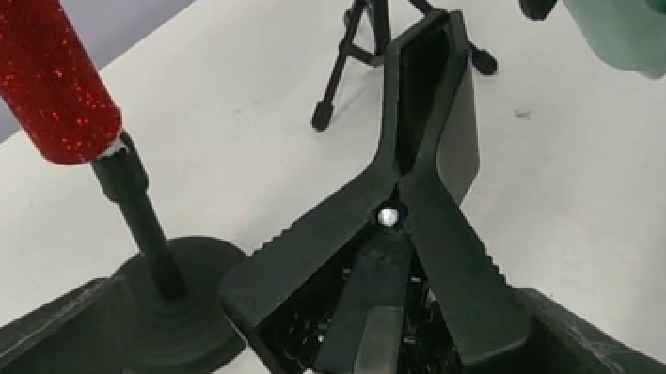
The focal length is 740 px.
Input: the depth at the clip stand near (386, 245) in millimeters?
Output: 139 mm
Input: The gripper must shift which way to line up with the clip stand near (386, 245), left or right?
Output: Right
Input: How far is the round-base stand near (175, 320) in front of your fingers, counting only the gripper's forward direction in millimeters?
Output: 152 mm
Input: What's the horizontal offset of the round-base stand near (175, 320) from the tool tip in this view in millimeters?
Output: Left: 95 mm
